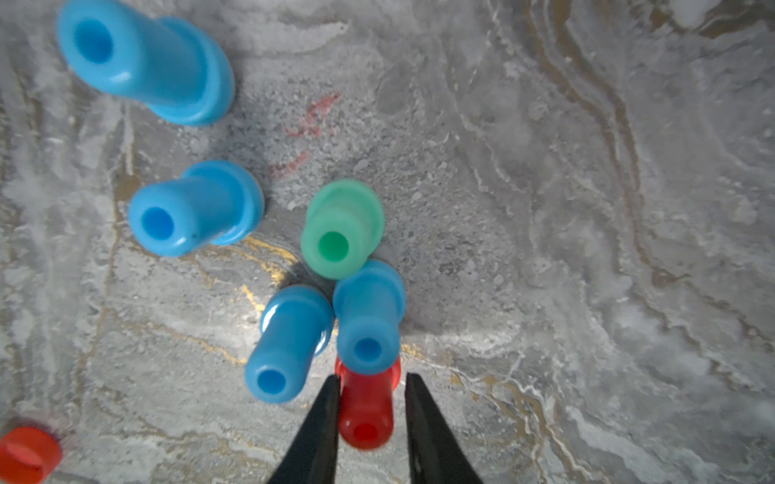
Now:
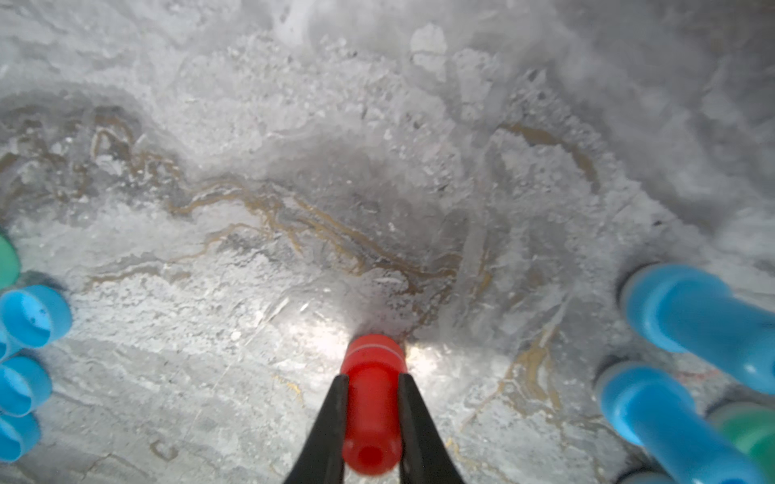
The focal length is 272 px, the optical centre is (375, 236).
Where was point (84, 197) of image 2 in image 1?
out of view
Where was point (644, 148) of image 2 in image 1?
out of view
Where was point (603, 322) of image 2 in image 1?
[174, 135]
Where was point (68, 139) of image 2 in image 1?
out of view
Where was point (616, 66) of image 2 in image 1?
out of view
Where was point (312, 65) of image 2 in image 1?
out of view
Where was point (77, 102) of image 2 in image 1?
out of view
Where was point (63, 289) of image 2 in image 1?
out of view
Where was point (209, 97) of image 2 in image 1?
out of view
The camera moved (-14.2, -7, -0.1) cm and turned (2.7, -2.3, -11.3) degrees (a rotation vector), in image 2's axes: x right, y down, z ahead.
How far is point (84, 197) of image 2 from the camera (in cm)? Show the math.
Same point in image 1: out of view, so can't triangulate
Depth by eye ≈ 10.8 cm
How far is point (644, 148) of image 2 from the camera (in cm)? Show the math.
Same point in image 1: out of view, so can't triangulate
Depth by eye ≈ 8.7 cm
